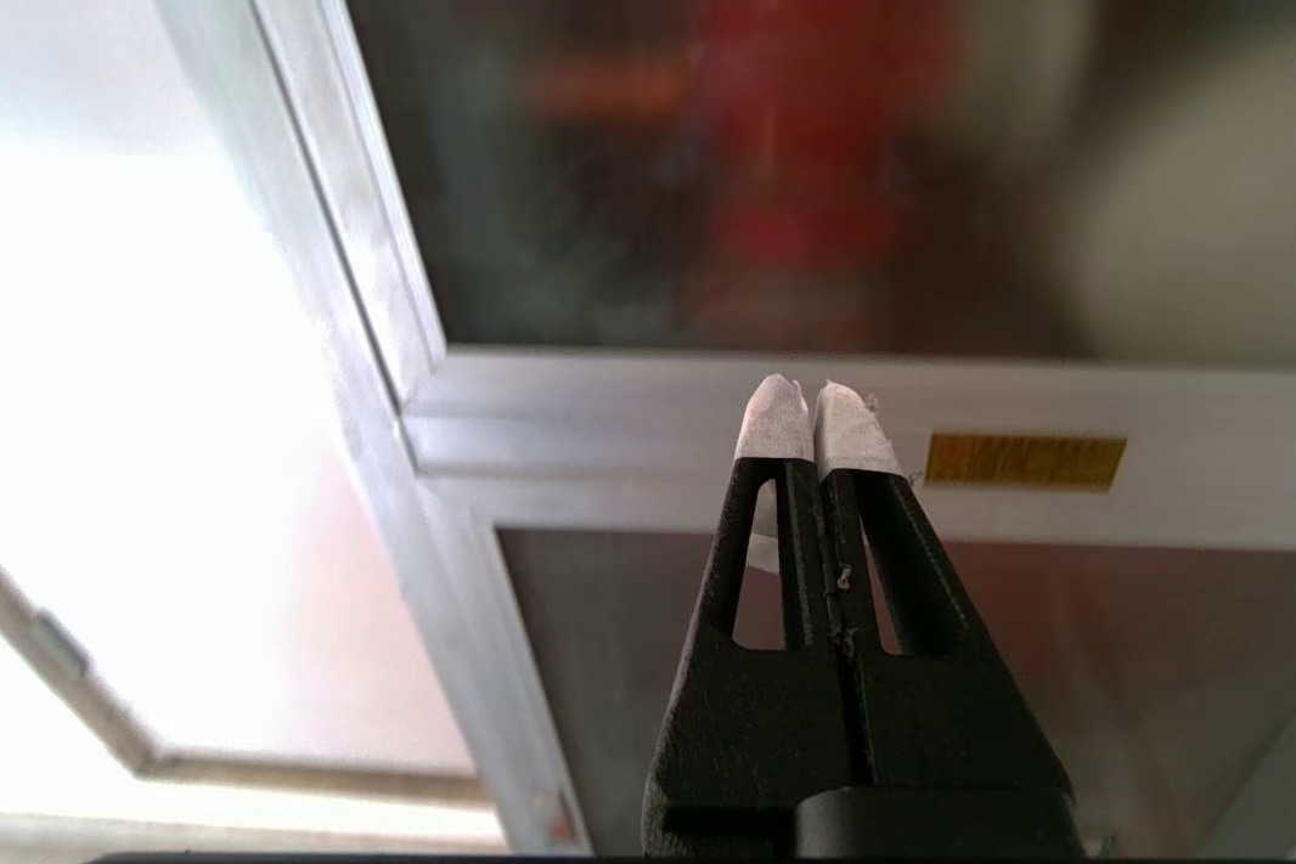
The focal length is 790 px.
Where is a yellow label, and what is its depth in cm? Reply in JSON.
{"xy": [996, 459], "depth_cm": 38.3}
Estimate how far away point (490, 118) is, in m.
0.309
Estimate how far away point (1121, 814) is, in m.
0.572
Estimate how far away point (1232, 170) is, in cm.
30.1
